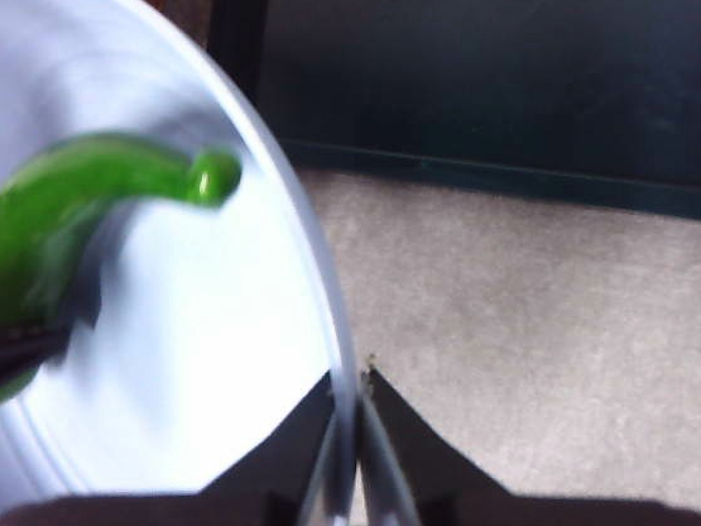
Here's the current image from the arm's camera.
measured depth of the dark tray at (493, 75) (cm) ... 22.8
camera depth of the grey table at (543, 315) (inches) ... 8.8
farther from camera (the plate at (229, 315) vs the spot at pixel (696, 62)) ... spot at pixel (696, 62)
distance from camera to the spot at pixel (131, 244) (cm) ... 18.3
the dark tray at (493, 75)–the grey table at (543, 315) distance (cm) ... 9.7
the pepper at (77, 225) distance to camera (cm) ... 17.3
